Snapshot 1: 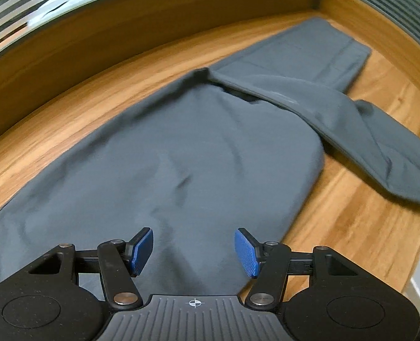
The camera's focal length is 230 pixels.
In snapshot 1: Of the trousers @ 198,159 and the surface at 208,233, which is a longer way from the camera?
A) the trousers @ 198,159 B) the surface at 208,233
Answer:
A)
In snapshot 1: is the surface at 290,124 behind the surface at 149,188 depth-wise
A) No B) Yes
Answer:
B)
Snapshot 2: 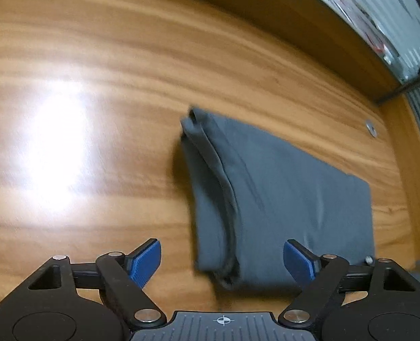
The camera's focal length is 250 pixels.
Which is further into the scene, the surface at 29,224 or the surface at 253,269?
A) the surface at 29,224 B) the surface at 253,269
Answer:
B)
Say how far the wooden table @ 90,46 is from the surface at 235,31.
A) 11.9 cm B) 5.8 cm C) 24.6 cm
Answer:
C)
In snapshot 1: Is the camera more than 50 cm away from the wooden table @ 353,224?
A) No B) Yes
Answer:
A)
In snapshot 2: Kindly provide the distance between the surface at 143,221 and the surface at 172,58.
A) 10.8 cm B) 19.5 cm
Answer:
B)
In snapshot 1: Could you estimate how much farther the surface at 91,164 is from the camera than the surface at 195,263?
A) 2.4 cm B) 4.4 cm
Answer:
B)
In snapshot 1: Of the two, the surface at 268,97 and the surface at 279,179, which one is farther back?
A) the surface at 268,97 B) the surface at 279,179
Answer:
A)
